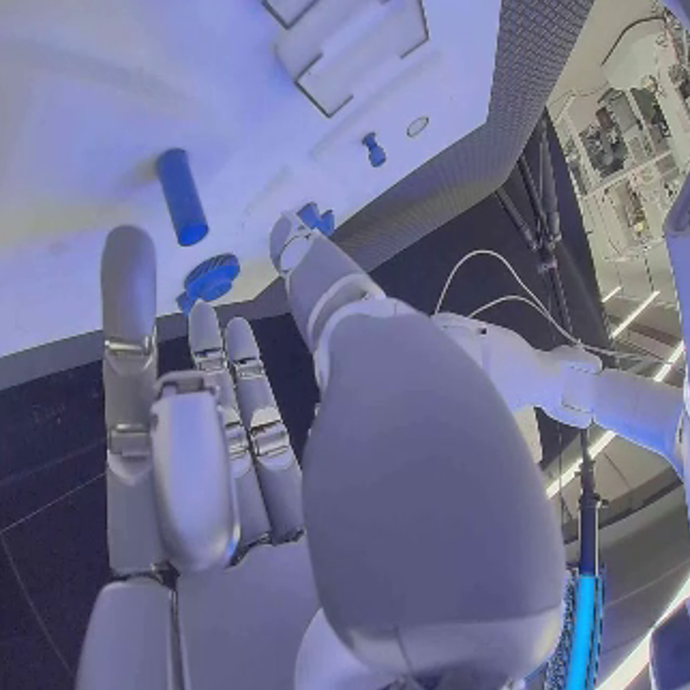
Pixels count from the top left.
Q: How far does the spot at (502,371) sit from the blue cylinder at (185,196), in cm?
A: 42.3
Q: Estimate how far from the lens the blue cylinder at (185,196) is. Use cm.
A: 11.2
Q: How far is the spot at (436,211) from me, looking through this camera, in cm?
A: 52.2
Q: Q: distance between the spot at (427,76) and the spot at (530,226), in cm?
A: 63.2
